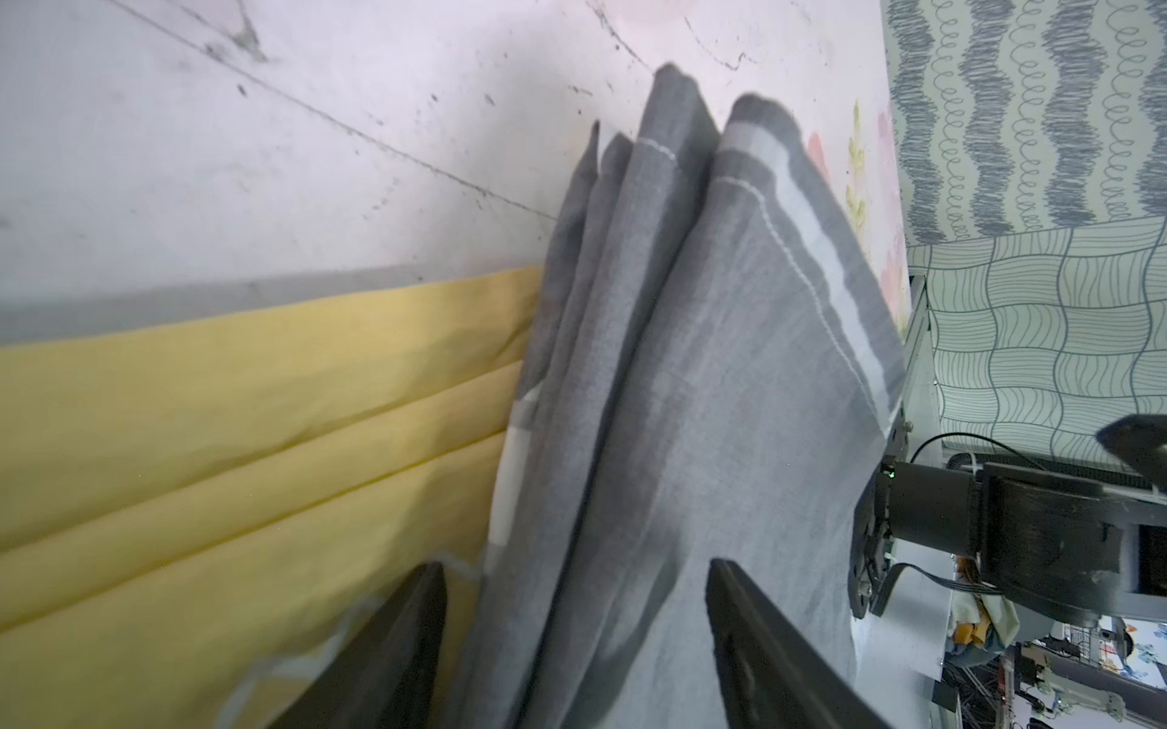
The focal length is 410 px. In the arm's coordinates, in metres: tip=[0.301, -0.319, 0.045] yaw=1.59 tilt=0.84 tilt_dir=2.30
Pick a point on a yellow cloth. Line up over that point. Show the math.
Yellow cloth: pixel (240, 464)
Spot straight below the gripper: (577, 587)
Error right in the picture ≈ -0.061 m
Error up in the picture ≈ 0.033 m
Picture right, in the arm's axes = (cos(yaw), sin(yaw)) = (cos(1.59), sin(1.59)) = (-0.019, 1.000)
Picture up, in the arm's axes = (-sin(yaw), cos(yaw)) = (-1.000, -0.019)
Move = error right * picture right + error up * picture up = -0.061 * (-0.019, 1.000) + 0.033 * (-1.000, -0.019) = (-0.032, -0.062) m
New position = tip + move = (0.301, -0.319) + (-0.032, -0.062) = (0.269, -0.381) m
Length of the move = sqrt((-0.032)^2 + (-0.062)^2) = 0.070 m
Lined up before the move (within 0.02 m)? 0.070 >= 0.02, so no
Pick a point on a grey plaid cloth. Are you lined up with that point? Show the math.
Grey plaid cloth: pixel (707, 320)
Spot straight below the gripper: (577, 587)
Error right in the picture ≈ 0.013 m
Error up in the picture ≈ 0.057 m
Picture right, in the arm's axes = (cos(yaw), sin(yaw)) = (cos(1.59), sin(1.59)) = (-0.019, 1.000)
Picture up, in the arm's axes = (-sin(yaw), cos(yaw)) = (-1.000, -0.019)
Move = error right * picture right + error up * picture up = 0.013 * (-0.019, 1.000) + 0.057 * (-1.000, -0.019) = (-0.057, 0.012) m
New position = tip + move = (0.301, -0.319) + (-0.057, 0.012) = (0.244, -0.307) m
Length of the move = sqrt((-0.057)^2 + 0.012^2) = 0.058 m
Lined up (within 0.02 m)? 0.058 >= 0.02, so no
